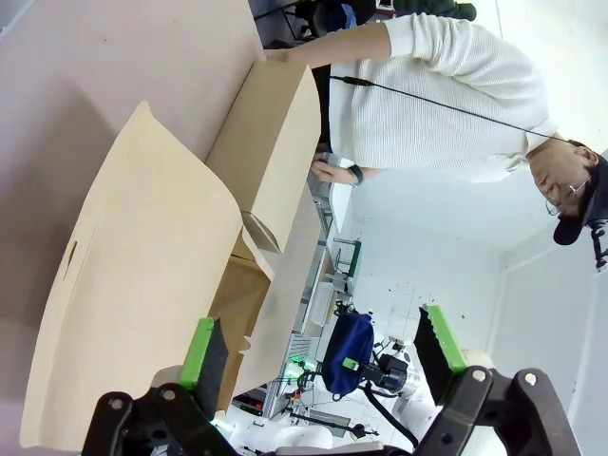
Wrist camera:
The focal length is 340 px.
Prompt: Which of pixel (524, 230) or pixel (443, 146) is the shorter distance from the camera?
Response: Pixel (443, 146)

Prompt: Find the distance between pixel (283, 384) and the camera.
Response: 200.7 cm

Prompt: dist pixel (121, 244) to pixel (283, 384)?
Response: 202.7 cm

